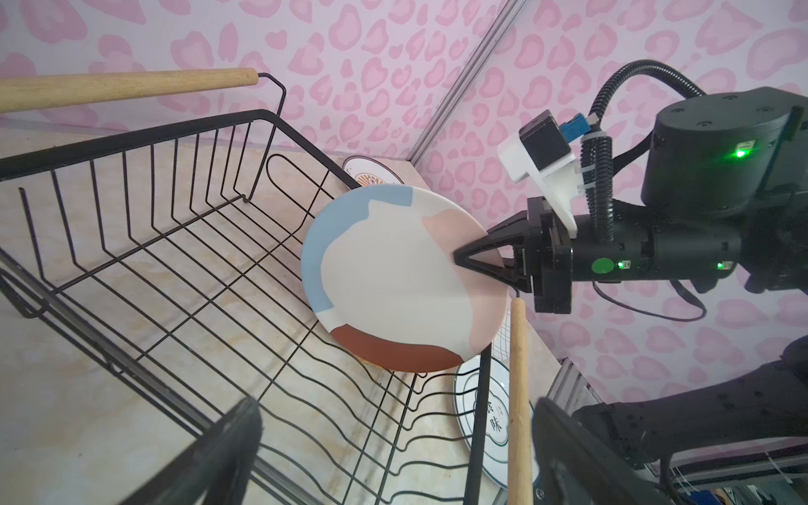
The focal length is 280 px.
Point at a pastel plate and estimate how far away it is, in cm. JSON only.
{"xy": [410, 311], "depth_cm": 34.6}
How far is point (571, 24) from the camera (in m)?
0.652
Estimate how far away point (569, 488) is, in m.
0.078
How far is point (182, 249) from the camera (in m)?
0.380
